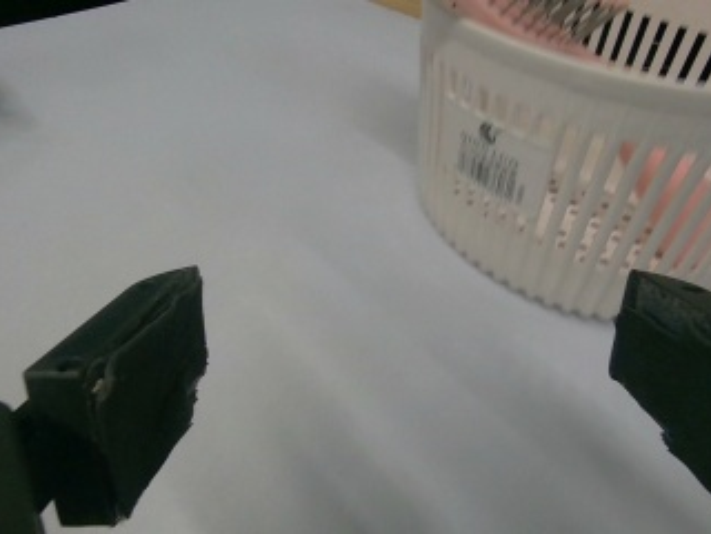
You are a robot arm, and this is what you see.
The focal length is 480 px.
The photo places the basket at (603, 167) at a depth of 0.143m.
The distance of the basket at (603, 167) from the point at (365, 45) is about 0.300m.
The camera's distance to the point at (167, 408) comes out to 0.075m.
The point at (232, 45) appears at a camera distance of 0.396m.
Of the point at (365, 45) and the point at (407, 239), the more distant from the viewpoint is the point at (365, 45).
A straight line from the point at (407, 239) to the point at (398, 54) would be 0.216m long.
